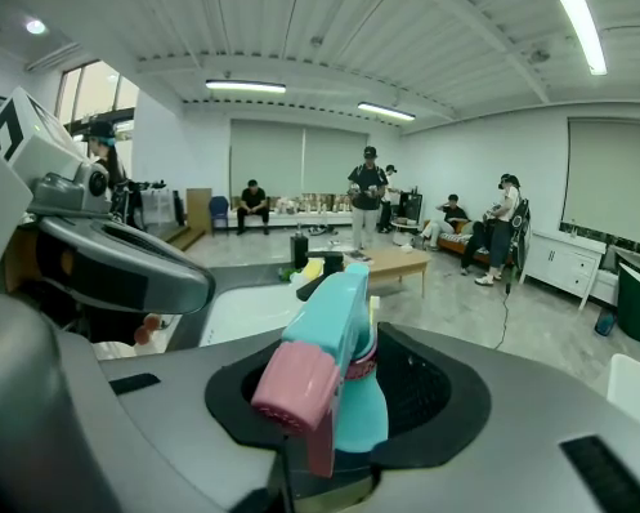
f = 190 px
Operator: From where the camera is, is the spot at [349, 146] the more distant one compared to the spot at [434, 232]?
Robot: yes
Operator: Work out how far the spot at [404, 277] is from the camera's viewpoint. Round it.
Robot: 2.3 m
Operator: The spot at [410, 135] or the spot at [470, 75], which one's closer?
Robot: the spot at [470, 75]
Operator: depth of the spot at [223, 245]
Round it.
Robot: 3.4 m
Operator: i need the depth for the spot at [193, 226]
Round it.
Robot: 3.9 m
Operator: From the spot at [404, 277], how far is the spot at [349, 146]? Round it.
Robot: 3.7 m
